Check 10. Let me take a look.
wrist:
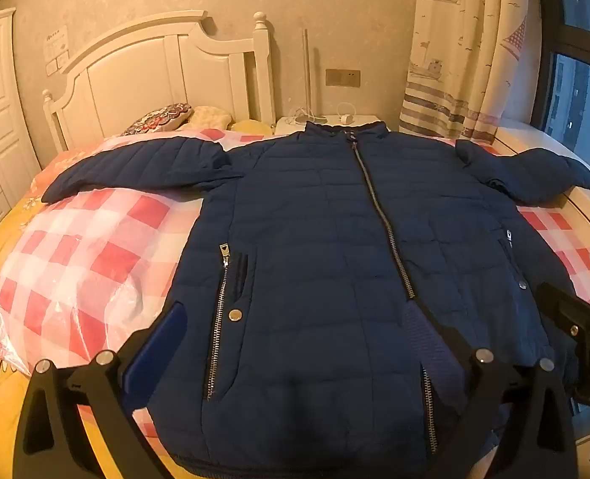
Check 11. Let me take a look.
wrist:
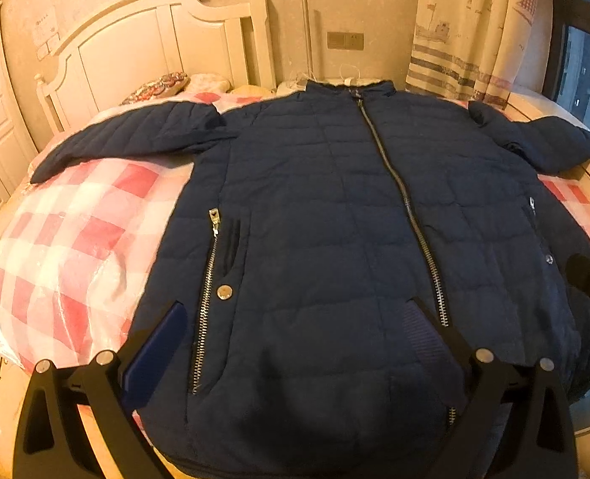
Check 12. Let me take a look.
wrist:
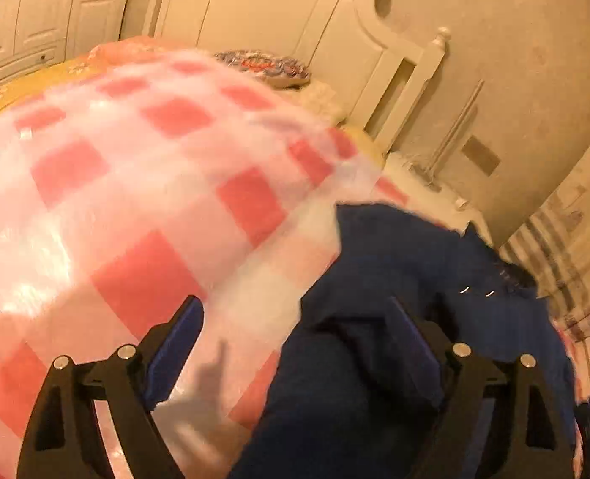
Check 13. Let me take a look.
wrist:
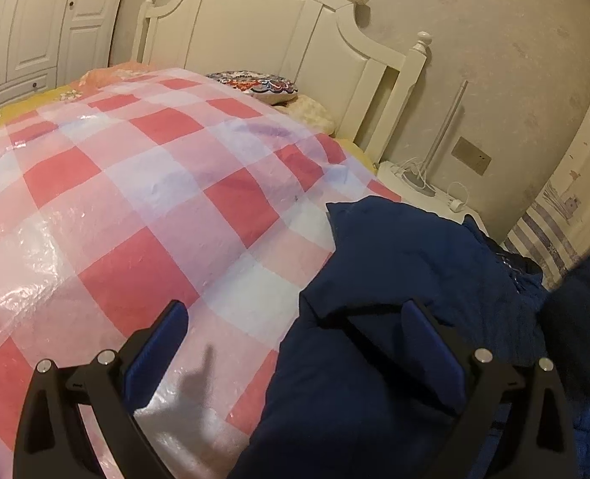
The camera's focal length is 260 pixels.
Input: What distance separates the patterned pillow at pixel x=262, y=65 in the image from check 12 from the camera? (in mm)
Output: 665 mm.
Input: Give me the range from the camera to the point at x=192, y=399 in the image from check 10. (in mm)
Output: 180 mm.
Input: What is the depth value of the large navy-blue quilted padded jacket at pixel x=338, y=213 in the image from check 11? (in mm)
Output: 245 mm.
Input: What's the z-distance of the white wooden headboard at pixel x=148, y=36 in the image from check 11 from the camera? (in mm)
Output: 834 mm.
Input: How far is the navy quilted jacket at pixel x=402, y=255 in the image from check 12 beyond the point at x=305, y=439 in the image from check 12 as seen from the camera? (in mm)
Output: 78 mm.
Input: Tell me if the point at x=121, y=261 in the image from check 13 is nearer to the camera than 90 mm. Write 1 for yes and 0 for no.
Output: 0
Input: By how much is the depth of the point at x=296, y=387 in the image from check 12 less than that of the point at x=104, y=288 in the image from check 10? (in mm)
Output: 123 mm.
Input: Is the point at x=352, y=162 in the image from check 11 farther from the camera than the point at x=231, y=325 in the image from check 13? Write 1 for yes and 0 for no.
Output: 1
